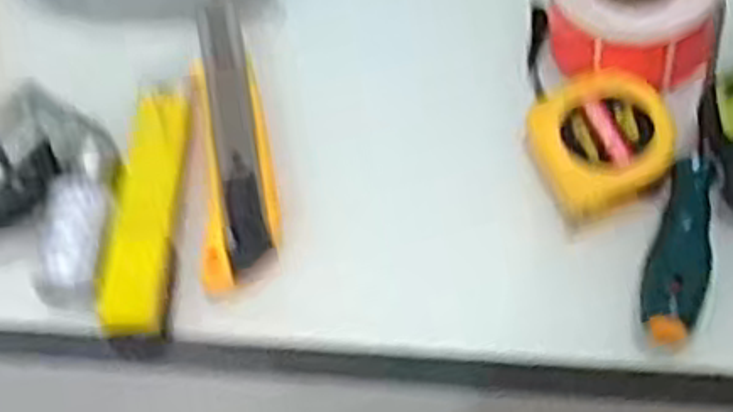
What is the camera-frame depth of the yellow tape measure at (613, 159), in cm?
46.8
